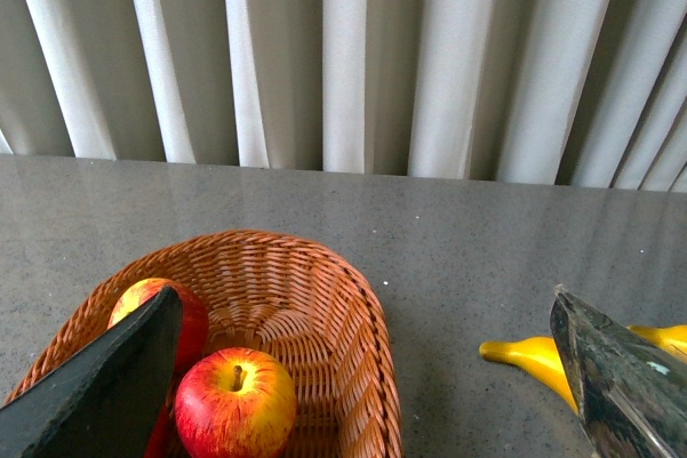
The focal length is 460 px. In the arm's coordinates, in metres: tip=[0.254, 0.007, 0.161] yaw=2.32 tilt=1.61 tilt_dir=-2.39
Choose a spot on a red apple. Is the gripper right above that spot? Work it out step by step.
Red apple: at (236, 398)
Going straight down, the gripper lands: below the picture
Offset right in the picture ≈ -0.054 m
Offset up in the picture ≈ 0.099 m
Picture right, in the arm's axes = (cos(yaw), sin(yaw)) = (cos(2.32), sin(2.32)) = (-0.681, 0.732)
Picture up, in the arm's axes = (-sin(yaw), cos(yaw)) = (-0.732, -0.681)
Move = offset right · picture right + offset up · picture up = -0.054 · (-0.681, 0.732) + 0.099 · (-0.732, -0.681) = (-0.036, -0.107) m
Target = tip + move = (0.254, 0.007) + (-0.036, -0.107) = (0.218, -0.100) m
Distance to move = √((-0.036)² + (-0.107)²) = 0.113 m
Lined up (within 0.02 m)? 0.113 ≥ 0.02, so no
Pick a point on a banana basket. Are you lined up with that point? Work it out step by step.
Banana basket: at (281, 295)
Going straight down, the gripper lands: below the picture
Offset right in the picture ≈ -0.040 m
Offset up in the picture ≈ 0.255 m
Picture right, in the arm's axes = (cos(yaw), sin(yaw)) = (cos(2.32), sin(2.32)) = (-0.681, 0.732)
Picture up, in the arm's axes = (-sin(yaw), cos(yaw)) = (-0.732, -0.681)
Move = offset right · picture right + offset up · picture up = -0.040 · (-0.681, 0.732) + 0.255 · (-0.732, -0.681) = (-0.159, -0.203) m
Target = tip + move = (0.254, 0.007) + (-0.159, -0.203) = (0.095, -0.196) m
Distance to move = √((-0.159)² + (-0.203)²) = 0.258 m
Lined up (within 0.02 m)? 0.258 ≥ 0.02, so no
